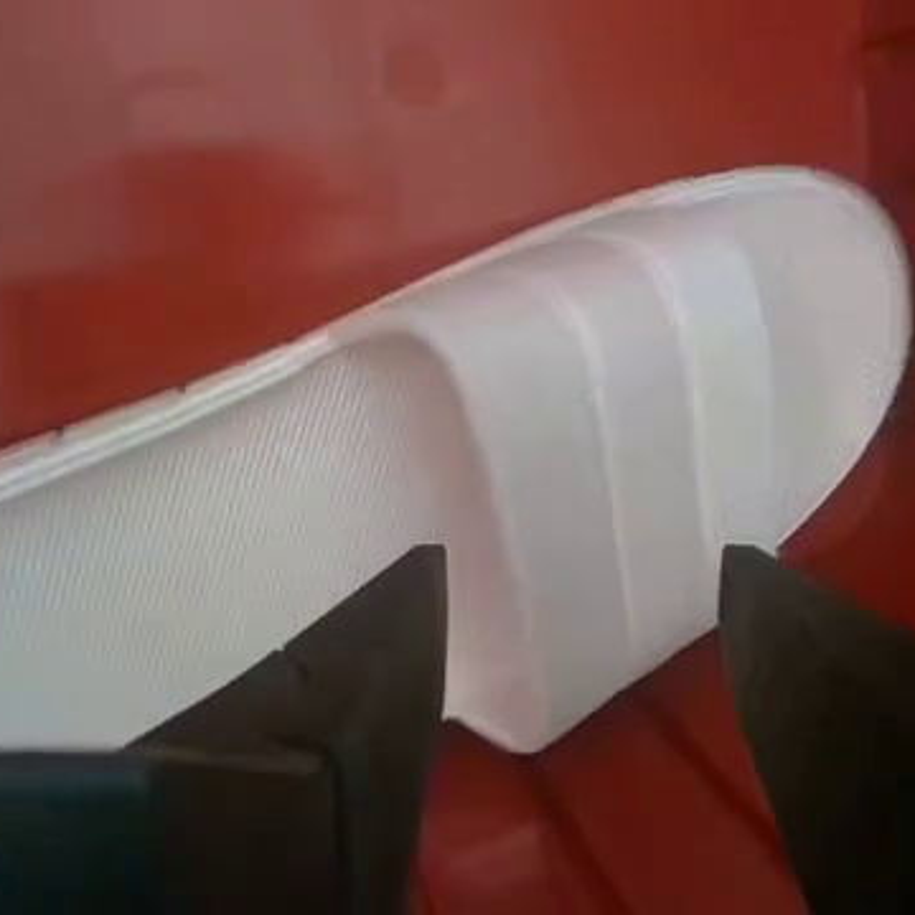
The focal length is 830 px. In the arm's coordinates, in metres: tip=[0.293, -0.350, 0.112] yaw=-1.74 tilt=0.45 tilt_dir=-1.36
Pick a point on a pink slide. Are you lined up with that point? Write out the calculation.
Pink slide: pixel (415, 509)
Spot straight below the gripper: (417, 497)
Error right in the picture: about 0.002 m
Error up in the picture: about -0.004 m
Picture right, in the arm's axes = (cos(yaw), sin(yaw)) = (cos(-1.74), sin(-1.74)) = (-0.168, -0.986)
Picture up, in the arm's axes = (-sin(yaw), cos(yaw)) = (0.986, -0.168)
Move = error right * picture right + error up * picture up = 0.002 * (-0.168, -0.986) + (-0.004) * (0.986, -0.168) = (-0.004, -0.001) m
New position = tip + move = (0.293, -0.350) + (-0.004, -0.001) = (0.289, -0.351) m
Distance to move = sqrt((-0.004)^2 + (-0.001)^2) = 0.004 m
Lined up (within 0.02 m)? 0.004 < 0.02, so yes
